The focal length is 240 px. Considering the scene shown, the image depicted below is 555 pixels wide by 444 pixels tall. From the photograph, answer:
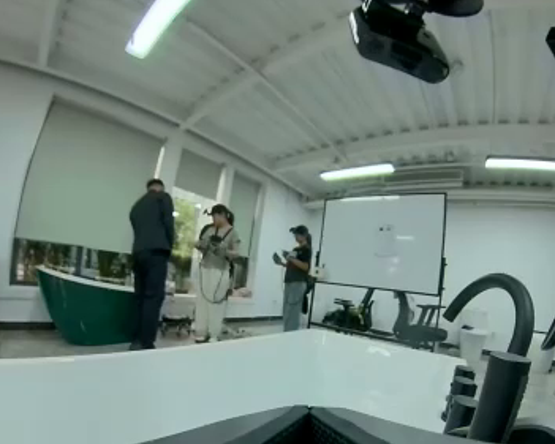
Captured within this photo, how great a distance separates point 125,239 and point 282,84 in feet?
8.654

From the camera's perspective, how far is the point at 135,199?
3054mm

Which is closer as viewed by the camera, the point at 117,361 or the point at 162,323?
the point at 117,361

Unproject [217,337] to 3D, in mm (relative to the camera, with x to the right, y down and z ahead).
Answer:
(-716, 1272, 2468)

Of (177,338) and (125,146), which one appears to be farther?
(125,146)

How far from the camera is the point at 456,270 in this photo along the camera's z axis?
124.22 inches

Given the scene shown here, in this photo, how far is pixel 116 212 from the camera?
2881mm

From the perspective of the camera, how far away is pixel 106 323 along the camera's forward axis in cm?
185.5

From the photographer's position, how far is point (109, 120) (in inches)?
111.11

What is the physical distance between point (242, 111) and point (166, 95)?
97.2 cm

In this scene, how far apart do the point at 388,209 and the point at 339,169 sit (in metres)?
1.711

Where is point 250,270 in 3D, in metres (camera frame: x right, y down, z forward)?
(-0.479, 0.838, 4.118)

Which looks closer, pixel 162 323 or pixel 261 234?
pixel 162 323

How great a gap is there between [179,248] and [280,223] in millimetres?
1960

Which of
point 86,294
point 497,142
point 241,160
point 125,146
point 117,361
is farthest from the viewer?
point 241,160

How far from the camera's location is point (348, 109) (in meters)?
2.847

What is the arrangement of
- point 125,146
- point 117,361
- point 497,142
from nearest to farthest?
point 117,361 < point 497,142 < point 125,146

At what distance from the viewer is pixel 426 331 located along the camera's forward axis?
2066mm

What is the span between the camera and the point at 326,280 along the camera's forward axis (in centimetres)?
225.5

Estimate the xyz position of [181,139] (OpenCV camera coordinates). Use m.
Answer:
(-1.354, -1.199, 3.411)

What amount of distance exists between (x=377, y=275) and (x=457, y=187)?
256.6 centimetres

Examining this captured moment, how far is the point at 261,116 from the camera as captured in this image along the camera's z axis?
3.235 meters

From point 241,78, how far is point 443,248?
2519mm
